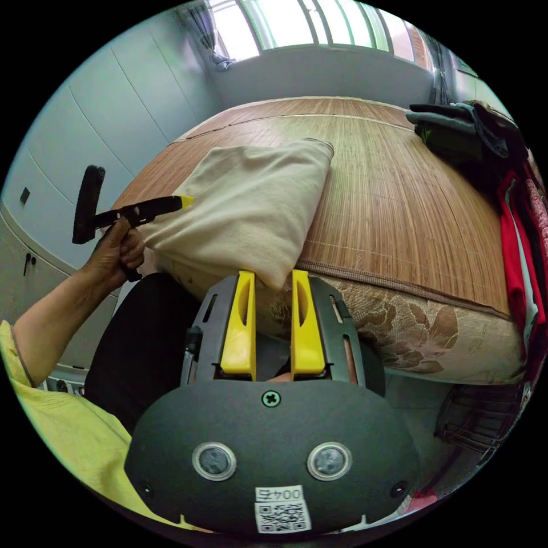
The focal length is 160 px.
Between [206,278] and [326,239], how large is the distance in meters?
0.203

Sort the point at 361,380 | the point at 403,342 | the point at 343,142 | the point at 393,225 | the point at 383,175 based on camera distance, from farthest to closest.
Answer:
the point at 343,142 → the point at 383,175 → the point at 393,225 → the point at 403,342 → the point at 361,380

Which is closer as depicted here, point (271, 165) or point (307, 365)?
point (307, 365)

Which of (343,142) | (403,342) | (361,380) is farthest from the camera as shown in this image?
(343,142)

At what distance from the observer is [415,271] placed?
6.83 inches

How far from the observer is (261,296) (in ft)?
0.747

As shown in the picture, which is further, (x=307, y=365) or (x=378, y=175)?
(x=378, y=175)

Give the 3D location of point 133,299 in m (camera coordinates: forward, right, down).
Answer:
(0.245, -0.279, 0.044)

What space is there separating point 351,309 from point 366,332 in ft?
0.132

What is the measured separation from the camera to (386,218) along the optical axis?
218 mm

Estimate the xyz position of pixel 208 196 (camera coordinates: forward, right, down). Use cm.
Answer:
(27.6, -12.6, -15.9)

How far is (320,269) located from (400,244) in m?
0.138

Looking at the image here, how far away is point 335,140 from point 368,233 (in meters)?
0.379

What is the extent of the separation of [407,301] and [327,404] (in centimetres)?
20.3

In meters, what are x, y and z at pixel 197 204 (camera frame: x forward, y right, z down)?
(0.272, -0.146, -0.142)

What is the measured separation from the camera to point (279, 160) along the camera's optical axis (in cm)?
24.6

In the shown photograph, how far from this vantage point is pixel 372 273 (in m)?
0.188

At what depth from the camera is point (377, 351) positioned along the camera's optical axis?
191 mm

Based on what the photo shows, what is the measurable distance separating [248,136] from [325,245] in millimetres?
581

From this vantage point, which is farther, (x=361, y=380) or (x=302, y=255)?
(x=302, y=255)

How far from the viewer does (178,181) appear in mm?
422

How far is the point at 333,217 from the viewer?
0.792ft

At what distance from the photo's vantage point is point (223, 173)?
0.300 metres
